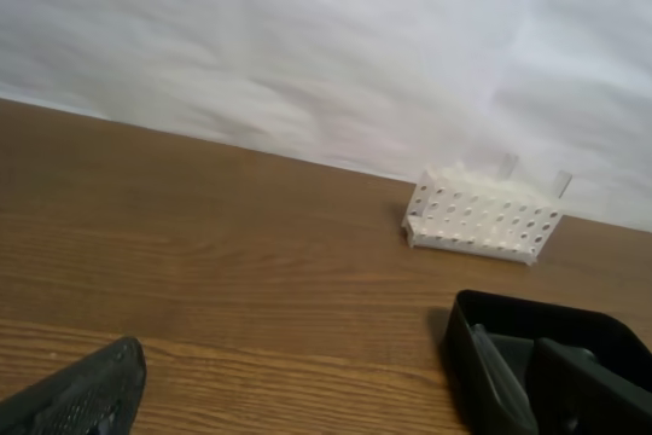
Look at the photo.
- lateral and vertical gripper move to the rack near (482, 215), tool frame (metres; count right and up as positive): (+0.173, -0.134)
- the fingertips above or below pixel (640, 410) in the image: above
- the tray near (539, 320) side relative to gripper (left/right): right
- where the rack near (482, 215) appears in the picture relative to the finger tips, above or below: above
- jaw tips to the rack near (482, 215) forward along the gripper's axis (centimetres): 36.5
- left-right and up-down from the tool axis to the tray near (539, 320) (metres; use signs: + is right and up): (+0.193, -0.181)
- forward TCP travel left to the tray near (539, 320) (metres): 0.228
